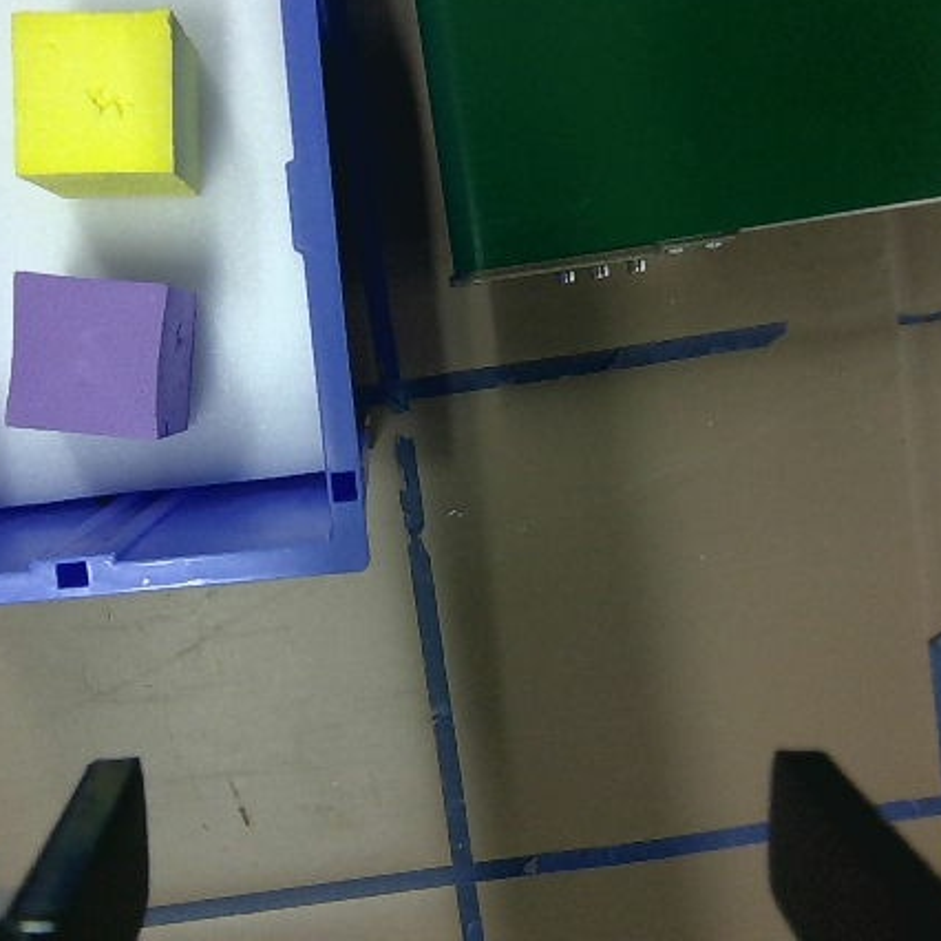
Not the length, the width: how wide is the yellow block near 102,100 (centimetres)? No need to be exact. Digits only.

6

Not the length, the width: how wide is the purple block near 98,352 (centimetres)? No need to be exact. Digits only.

7

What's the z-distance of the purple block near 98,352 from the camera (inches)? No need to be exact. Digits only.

15

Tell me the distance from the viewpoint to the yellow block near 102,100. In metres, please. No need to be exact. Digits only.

0.38

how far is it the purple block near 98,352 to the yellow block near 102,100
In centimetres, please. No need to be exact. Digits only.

9

